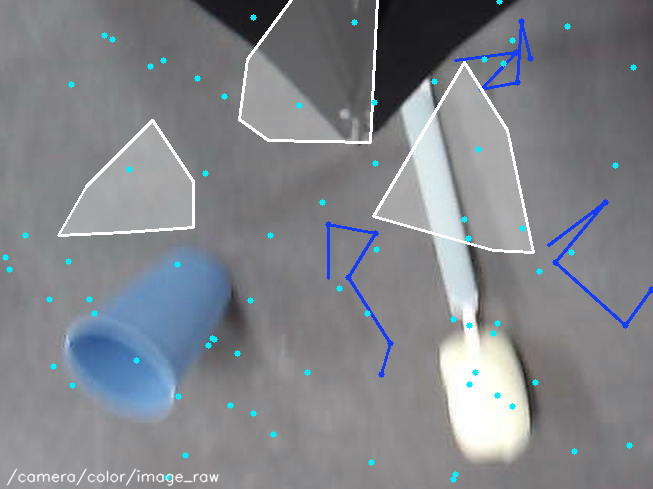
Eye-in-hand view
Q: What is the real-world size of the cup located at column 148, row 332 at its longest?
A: 12.1 centimeters
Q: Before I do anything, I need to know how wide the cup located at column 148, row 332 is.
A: 7.2 centimeters
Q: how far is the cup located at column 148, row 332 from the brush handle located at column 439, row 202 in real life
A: 20.3 centimeters
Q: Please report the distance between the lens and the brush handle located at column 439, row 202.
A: 41.9 centimeters
